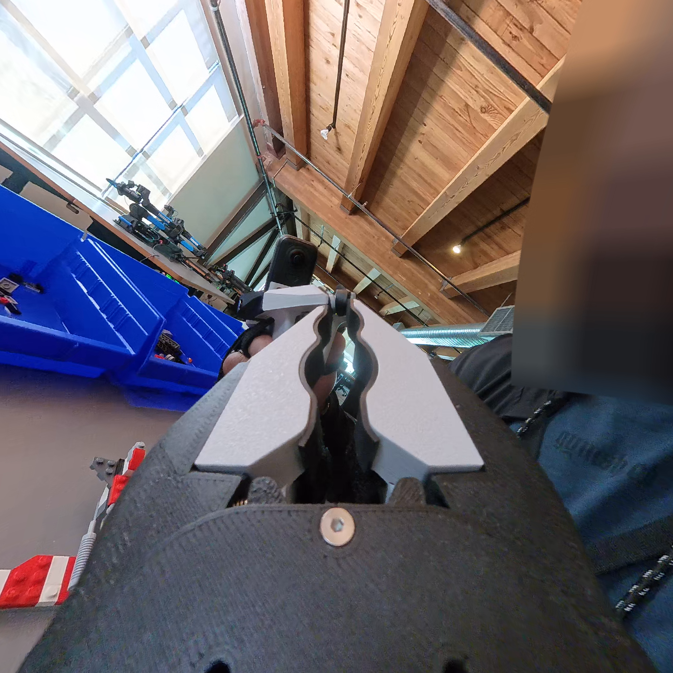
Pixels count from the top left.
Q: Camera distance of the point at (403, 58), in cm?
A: Estimated at 236.4 cm.
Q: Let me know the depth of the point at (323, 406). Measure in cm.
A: Looks like 29.1 cm.
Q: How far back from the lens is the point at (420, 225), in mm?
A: Close to 3993 mm.
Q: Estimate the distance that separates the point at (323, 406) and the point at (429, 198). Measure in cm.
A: Somewhere around 422.2 cm.
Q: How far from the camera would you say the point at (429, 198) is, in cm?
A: It's about 382.3 cm away.
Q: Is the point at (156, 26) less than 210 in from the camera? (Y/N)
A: Y
